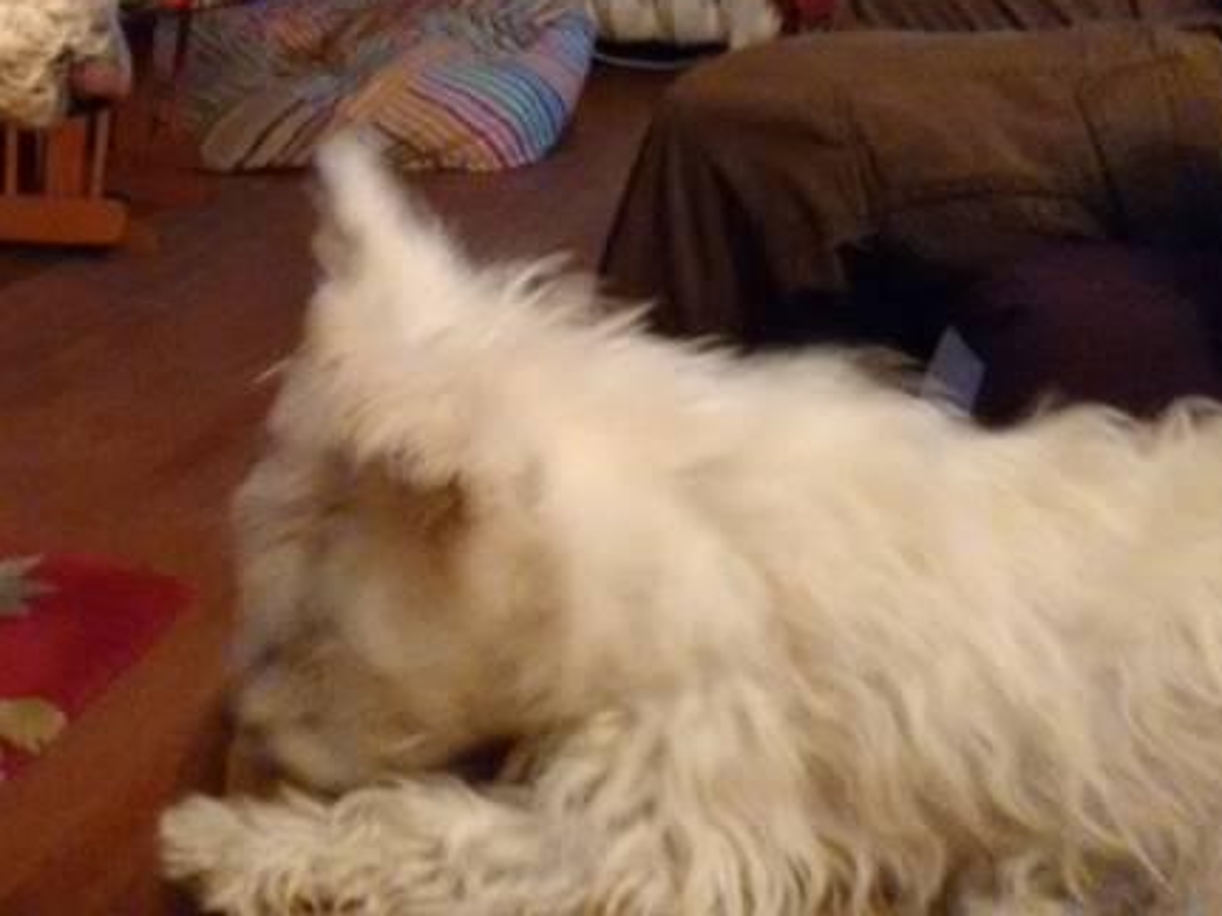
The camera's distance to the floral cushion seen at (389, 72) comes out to 4.70 m.
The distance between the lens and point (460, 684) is 2.09 m.
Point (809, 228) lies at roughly 2.77 m from the camera.
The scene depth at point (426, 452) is 2.04 m.
